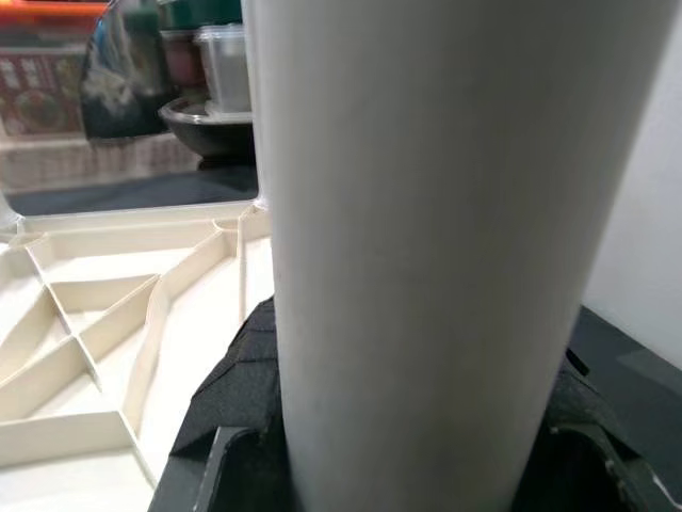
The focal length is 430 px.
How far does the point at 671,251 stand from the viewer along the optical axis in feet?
1.100

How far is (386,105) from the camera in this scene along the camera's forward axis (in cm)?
4.3

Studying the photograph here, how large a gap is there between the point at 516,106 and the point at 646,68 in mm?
15

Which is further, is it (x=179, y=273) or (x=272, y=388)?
(x=179, y=273)

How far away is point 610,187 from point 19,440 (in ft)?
1.076

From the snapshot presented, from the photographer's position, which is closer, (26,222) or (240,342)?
(240,342)

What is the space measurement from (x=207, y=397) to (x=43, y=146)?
1.035 metres

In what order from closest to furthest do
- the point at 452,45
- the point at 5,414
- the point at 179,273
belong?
the point at 452,45
the point at 5,414
the point at 179,273

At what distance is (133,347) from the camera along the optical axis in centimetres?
33.1

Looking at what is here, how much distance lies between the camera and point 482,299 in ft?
0.168

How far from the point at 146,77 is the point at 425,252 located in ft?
3.409

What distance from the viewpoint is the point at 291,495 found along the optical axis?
65 mm

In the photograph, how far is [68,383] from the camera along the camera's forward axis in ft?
0.999

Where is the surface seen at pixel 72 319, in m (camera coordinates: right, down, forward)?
(-0.221, 0.057, 0.353)

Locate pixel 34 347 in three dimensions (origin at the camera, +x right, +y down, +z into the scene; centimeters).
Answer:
(-24.3, 7.7, 34.0)

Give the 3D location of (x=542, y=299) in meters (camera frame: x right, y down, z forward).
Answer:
(0.025, 0.006, 0.053)

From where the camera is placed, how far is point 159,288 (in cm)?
37.8

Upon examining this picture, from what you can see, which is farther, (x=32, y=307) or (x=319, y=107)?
(x=32, y=307)

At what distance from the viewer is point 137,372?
0.296m

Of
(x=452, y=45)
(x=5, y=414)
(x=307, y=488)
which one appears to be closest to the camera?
(x=452, y=45)

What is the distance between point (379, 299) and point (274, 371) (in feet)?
0.079

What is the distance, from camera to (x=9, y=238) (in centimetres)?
45.8

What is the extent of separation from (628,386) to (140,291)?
0.387 m
